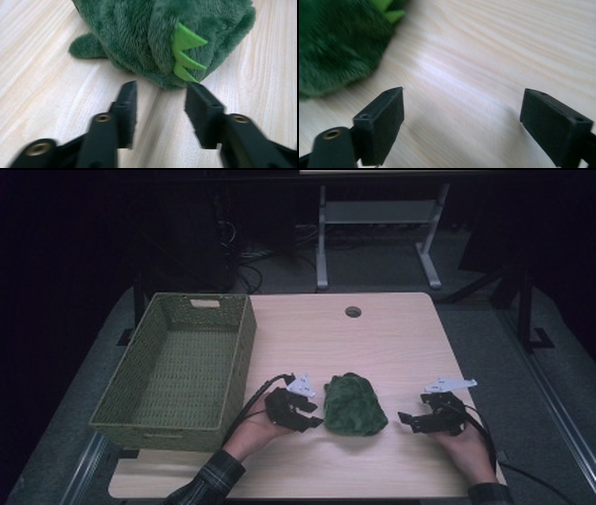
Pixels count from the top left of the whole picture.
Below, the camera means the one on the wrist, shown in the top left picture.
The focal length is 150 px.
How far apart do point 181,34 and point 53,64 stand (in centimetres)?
13.1

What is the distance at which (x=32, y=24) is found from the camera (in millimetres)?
171

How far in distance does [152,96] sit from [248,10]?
0.110 metres

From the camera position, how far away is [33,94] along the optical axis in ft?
0.462

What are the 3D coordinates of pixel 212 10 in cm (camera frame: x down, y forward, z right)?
(-5.5, 11.2, 4.8)

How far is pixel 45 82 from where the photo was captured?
0.480ft

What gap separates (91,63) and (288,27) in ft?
0.830

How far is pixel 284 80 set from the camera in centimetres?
16.7

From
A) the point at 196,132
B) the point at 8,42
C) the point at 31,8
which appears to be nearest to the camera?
the point at 196,132

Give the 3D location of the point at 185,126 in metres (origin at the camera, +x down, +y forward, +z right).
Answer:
(0.039, 0.140, 0.034)

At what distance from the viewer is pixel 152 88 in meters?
0.152

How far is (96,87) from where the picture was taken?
0.148 metres

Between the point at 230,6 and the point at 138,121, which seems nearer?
the point at 230,6

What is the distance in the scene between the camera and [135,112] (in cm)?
9.0

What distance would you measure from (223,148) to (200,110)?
0.066ft

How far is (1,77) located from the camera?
0.145 m

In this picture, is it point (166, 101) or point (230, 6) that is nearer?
point (230, 6)

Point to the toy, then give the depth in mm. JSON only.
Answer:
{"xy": [168, 34], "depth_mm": 101}
